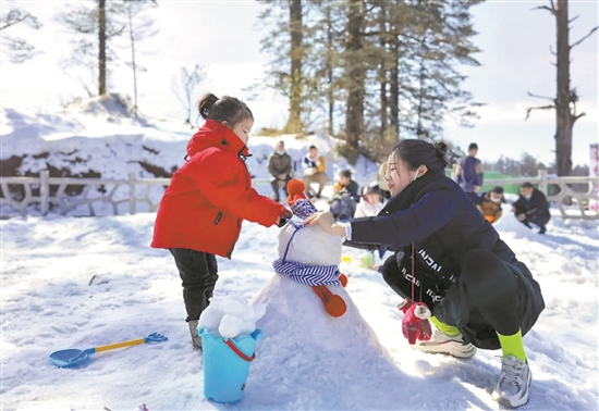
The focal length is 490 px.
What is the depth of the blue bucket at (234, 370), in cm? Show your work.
Opposite edges: (230, 338), (230, 402)
Actual span ≈ 26.2 cm
Span in pixels = 402 − 338 = 64 px
Distance from the camera = focal length × actual span / span in pixels = 490 × 26.2 / 64 = 200.6 cm
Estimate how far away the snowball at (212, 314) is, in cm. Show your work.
Opposite edges: (218, 299), (206, 329)
Actual span ≈ 13.3 cm
Span in pixels = √((218 − 206)² + (329 − 299)²) = 32 px
Distance from the camera = focal length × actual span / span in pixels = 490 × 13.3 / 32 = 203.7 cm
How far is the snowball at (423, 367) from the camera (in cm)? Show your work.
Opposite edges: (414, 366), (432, 366)
Actual span ≈ 9.1 cm
Span in pixels = 432 − 414 = 18 px
Distance from the camera = focal length × actual span / span in pixels = 490 × 9.1 / 18 = 247.7 cm
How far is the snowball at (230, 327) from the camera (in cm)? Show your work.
Opposite edges: (233, 315), (227, 337)
Actual span ≈ 9.1 cm
Span in pixels = √((233 − 227)² + (337 − 315)²) = 23 px
Distance from the camera = focal length × actual span / span in pixels = 490 × 9.1 / 23 = 193.9 cm
